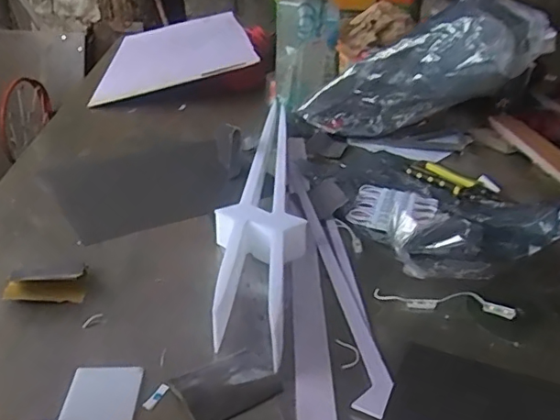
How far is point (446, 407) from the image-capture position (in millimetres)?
404

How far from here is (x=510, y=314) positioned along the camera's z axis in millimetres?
494

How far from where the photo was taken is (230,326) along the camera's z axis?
0.485 m

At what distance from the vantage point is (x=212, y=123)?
1.030 meters

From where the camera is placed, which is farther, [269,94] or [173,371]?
[269,94]

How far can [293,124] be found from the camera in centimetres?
93.4

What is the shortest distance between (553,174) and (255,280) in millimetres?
445

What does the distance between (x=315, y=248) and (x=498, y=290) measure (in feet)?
0.606

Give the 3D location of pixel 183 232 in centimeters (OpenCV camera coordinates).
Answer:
(-11.0, 2.6, 63.6)

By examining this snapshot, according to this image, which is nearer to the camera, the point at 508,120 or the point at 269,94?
the point at 508,120

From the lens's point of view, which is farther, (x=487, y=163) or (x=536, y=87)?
(x=536, y=87)

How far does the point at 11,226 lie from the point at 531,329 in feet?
1.854

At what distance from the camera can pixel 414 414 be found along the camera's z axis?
0.398 metres

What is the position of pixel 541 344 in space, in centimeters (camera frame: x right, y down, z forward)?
(22.1, 11.4, 46.9)

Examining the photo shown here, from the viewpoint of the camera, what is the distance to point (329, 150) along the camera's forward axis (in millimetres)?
854

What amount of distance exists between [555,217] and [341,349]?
26.6cm

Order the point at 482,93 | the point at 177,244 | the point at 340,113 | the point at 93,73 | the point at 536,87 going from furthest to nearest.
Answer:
the point at 93,73 > the point at 536,87 > the point at 340,113 > the point at 482,93 > the point at 177,244

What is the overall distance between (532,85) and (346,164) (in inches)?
19.88

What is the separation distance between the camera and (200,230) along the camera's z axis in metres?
0.639

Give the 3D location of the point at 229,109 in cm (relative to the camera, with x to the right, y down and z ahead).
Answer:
(-9.5, -18.9, 105.1)

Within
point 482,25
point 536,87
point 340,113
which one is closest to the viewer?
point 482,25

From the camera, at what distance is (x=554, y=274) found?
55.8 cm
